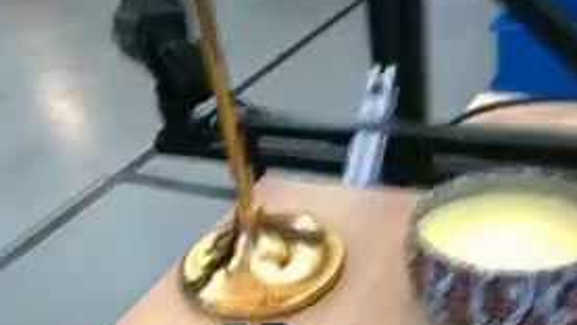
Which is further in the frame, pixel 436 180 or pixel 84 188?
pixel 84 188

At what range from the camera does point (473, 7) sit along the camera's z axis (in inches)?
133.01

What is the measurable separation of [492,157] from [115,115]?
2.507 metres

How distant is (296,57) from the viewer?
3.166 meters

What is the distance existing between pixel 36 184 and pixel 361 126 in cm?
212.0

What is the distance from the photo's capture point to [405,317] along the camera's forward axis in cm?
24.0

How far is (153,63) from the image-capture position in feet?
2.161

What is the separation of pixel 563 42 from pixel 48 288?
65.04 inches

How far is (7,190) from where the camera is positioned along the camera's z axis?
242.0cm

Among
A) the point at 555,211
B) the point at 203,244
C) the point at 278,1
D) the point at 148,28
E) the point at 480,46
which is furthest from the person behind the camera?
the point at 278,1

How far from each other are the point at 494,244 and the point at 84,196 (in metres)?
2.178

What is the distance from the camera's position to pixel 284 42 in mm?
3365

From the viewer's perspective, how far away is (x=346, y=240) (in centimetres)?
28.7

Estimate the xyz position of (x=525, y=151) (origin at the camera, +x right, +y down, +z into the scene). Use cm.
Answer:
(18.7, -0.7, 57.7)

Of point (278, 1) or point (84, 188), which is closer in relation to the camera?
point (84, 188)

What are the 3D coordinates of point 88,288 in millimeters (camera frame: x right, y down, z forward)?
(-561, 352, 1804)

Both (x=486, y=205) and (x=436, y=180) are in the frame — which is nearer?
(x=486, y=205)

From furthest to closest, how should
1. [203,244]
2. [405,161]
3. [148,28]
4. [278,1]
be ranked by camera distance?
[278,1]
[148,28]
[405,161]
[203,244]

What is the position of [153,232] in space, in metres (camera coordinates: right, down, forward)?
(-0.418, 0.214, 2.020)

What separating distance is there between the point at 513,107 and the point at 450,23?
8.780 ft

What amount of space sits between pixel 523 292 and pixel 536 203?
1.57 inches

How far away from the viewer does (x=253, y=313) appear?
24.9 centimetres

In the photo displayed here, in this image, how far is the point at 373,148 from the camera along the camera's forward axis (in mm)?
548
